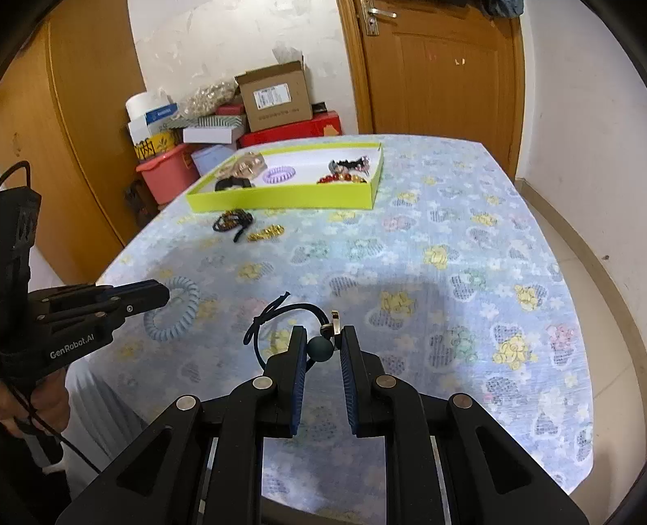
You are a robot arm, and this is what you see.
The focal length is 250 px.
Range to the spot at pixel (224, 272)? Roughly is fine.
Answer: 23 cm.
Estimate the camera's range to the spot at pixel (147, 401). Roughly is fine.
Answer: Around 13 cm.
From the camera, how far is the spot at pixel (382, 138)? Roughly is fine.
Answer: Depth: 47 cm.
